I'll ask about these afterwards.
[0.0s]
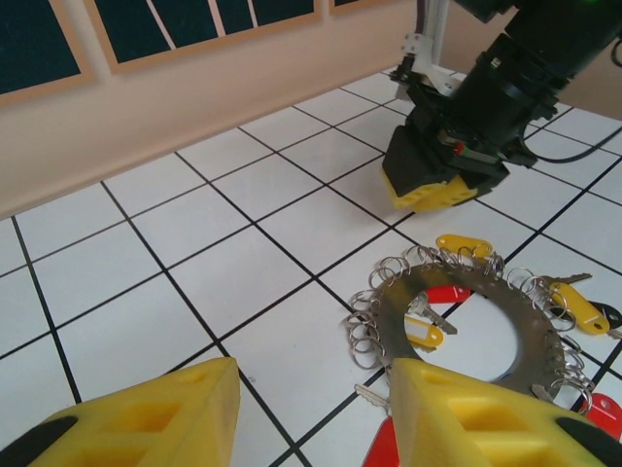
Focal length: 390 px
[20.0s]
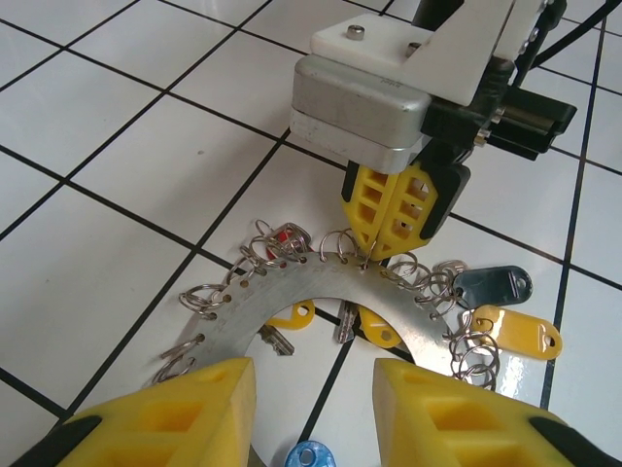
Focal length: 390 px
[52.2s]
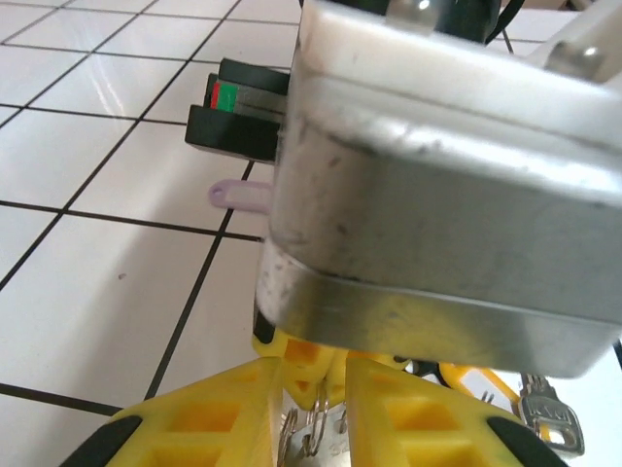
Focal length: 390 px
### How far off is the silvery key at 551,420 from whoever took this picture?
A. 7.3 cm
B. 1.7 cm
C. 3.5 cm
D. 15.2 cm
D

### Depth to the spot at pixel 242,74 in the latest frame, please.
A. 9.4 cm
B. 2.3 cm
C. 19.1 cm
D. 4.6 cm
A

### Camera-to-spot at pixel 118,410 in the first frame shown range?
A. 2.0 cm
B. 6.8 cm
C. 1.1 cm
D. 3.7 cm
B

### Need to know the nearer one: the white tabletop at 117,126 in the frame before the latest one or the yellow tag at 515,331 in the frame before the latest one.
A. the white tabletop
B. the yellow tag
B

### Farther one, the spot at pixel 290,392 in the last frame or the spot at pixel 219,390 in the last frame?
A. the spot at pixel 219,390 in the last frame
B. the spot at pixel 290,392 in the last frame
B

